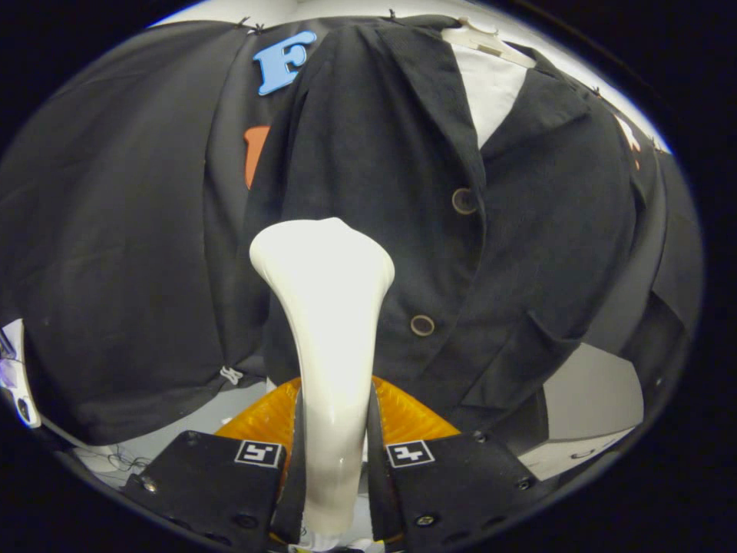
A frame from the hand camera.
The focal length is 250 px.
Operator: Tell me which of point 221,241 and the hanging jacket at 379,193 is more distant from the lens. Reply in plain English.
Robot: Of the two, point 221,241 and the hanging jacket at 379,193, the farther is point 221,241.
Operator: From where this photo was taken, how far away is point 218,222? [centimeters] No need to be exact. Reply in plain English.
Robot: The camera sees point 218,222 at a depth of 74 cm.
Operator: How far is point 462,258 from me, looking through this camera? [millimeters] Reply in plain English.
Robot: The depth of point 462,258 is 189 mm.
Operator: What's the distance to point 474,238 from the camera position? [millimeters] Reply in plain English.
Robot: Point 474,238 lies at roughly 181 mm from the camera.
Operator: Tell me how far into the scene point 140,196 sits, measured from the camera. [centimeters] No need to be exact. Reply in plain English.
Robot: In camera coordinates, point 140,196 has a depth of 44 cm.
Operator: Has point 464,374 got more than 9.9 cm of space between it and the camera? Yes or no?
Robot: yes
